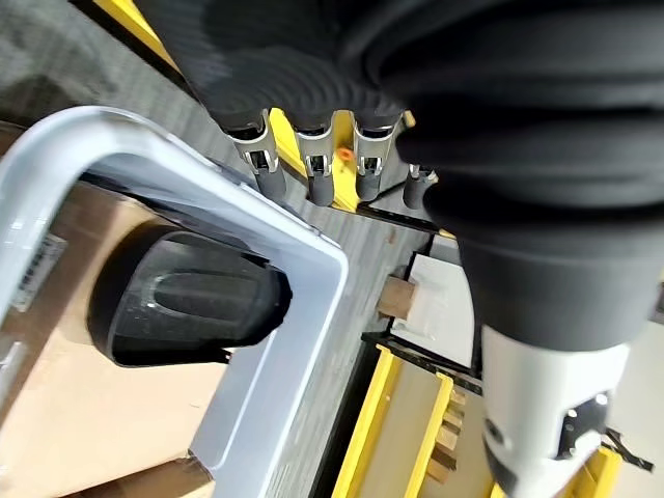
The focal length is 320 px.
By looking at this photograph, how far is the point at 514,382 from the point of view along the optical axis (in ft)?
0.228

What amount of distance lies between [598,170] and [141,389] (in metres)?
0.383

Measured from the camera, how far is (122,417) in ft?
1.034

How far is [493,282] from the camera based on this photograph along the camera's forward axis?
0.065m

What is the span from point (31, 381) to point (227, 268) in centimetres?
18.1

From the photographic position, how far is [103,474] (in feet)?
1.050

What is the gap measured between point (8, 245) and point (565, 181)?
22.9cm

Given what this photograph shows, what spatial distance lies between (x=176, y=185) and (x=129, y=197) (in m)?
0.058

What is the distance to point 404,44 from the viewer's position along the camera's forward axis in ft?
0.183

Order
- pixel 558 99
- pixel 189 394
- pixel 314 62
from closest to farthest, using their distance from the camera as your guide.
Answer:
pixel 558 99 < pixel 314 62 < pixel 189 394

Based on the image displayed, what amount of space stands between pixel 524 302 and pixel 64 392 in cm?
34.0

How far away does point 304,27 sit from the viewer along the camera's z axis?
61mm

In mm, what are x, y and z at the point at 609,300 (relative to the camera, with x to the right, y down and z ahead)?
(47, 6, 57)

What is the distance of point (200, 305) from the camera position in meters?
0.350

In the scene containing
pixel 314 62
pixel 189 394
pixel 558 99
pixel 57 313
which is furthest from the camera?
pixel 189 394

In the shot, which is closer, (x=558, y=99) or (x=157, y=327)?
(x=558, y=99)

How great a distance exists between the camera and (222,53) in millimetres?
70

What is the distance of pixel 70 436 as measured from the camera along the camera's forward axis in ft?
0.909

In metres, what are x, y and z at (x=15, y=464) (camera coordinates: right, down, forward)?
(-0.251, 0.151, 0.246)

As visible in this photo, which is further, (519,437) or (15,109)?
(15,109)

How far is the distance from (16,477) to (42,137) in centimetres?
26.7

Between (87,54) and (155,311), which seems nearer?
(155,311)

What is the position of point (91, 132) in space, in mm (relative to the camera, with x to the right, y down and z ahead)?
(-135, -74, 178)
